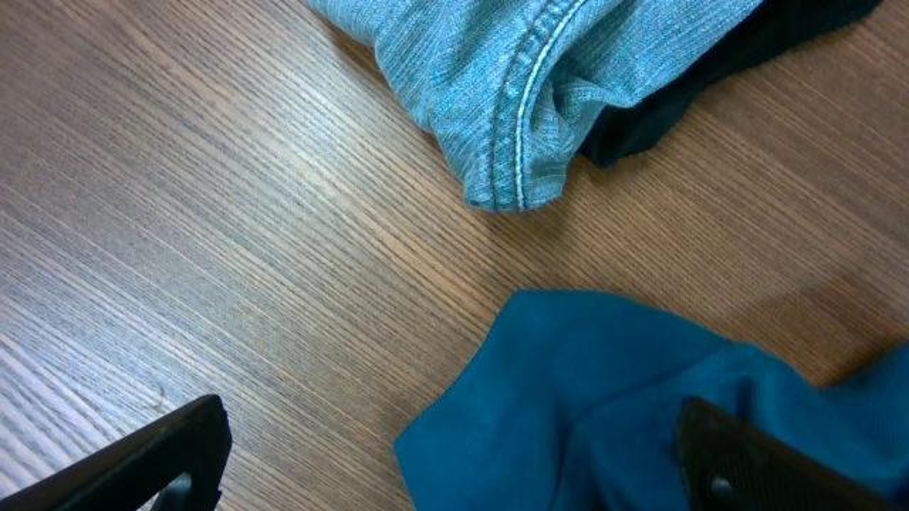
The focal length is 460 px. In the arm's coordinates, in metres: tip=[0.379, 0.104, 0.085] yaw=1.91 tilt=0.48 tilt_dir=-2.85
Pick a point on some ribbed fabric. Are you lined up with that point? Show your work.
Ribbed fabric: pixel (506, 70)
Spot straight below the gripper: (447, 342)
Offset right in the picture ≈ 0.014 m
Offset up in the picture ≈ 0.084 m
Picture right, in the arm's axes = (cos(yaw), sin(yaw)) = (cos(1.91), sin(1.91)) = (-0.333, 0.943)
Picture up, in the arm's axes = (-sin(yaw), cos(yaw)) = (-0.943, -0.333)
Move = offset right × picture right + offset up × picture up = 0.014 × (-0.333, 0.943) + 0.084 × (-0.943, -0.333) = (-0.084, -0.015) m
New position = tip + move = (0.379, 0.104) + (-0.084, -0.015) = (0.295, 0.089) m
Distance to move = √((-0.084)² + (-0.015)²) = 0.085 m
Lined up (within 0.02 m)? 0.085 ≥ 0.02, so no
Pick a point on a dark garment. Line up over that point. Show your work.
Dark garment: pixel (784, 22)
Spot straight below the gripper: (447, 342)
Offset right in the picture ≈ 0.132 m
Offset up in the picture ≈ 0.131 m
Picture right, in the arm's axes = (cos(yaw), sin(yaw)) = (cos(1.91), sin(1.91)) = (-0.333, 0.943)
Picture up, in the arm's axes = (-sin(yaw), cos(yaw)) = (-0.943, -0.333)
Move = offset right × picture right + offset up × picture up = 0.132 × (-0.333, 0.943) + 0.131 × (-0.943, -0.333) = (-0.167, 0.081) m
New position = tip + move = (0.379, 0.104) + (-0.167, 0.081) = (0.212, 0.185) m
Distance to move = √((-0.167)² + 0.081²) = 0.186 m
Lined up before the move (within 0.02 m)? 0.186 ≥ 0.02, so no
